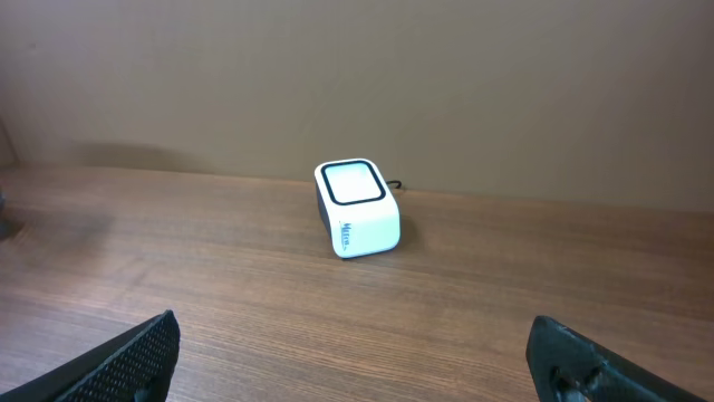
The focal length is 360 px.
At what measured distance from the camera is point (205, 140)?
0.712 meters

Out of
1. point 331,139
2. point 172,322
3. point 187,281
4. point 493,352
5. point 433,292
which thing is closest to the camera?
point 172,322

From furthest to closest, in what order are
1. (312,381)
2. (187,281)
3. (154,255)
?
(154,255)
(187,281)
(312,381)

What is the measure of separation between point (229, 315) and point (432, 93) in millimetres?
426

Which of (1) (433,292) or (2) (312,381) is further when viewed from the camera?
(1) (433,292)

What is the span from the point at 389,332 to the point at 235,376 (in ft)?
0.463

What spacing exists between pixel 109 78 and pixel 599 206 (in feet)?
3.001

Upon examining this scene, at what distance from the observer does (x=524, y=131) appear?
55.2 centimetres

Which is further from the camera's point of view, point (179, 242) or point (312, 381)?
point (179, 242)

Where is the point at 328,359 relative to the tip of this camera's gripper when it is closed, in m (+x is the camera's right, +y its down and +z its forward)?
(-0.022, 0.105, 0.222)

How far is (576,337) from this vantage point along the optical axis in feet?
0.253

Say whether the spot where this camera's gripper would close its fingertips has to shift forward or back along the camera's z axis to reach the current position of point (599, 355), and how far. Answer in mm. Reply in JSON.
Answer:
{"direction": "back", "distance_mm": 25}

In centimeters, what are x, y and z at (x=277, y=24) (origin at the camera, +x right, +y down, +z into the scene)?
(-12.2, -28.4, 58.0)

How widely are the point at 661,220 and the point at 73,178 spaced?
1.058 m

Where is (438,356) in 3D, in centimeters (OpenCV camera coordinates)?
(7.5, 13.7, 31.6)

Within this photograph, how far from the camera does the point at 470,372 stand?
30.1cm

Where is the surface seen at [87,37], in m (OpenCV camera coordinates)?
(-0.505, -0.310, 0.681)

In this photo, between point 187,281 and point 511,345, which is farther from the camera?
point 187,281

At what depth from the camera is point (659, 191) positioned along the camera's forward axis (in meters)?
0.540

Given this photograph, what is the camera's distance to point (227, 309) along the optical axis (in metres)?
0.377

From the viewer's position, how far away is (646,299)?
37.3cm

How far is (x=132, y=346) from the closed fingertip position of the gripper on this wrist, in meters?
0.050

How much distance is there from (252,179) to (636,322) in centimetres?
61.4

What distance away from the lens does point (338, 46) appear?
0.569 meters

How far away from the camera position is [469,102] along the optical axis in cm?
55.6

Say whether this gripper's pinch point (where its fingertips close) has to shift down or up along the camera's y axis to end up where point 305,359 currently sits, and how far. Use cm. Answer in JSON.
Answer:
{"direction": "down", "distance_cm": 10.5}

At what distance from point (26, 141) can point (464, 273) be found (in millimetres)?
1017
